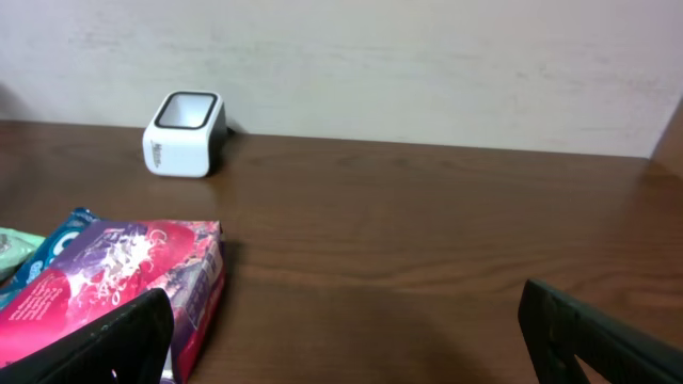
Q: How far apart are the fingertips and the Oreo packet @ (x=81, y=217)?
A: roughly 350 mm
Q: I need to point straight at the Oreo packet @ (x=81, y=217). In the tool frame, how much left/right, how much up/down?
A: left: 254 mm, down: 93 mm
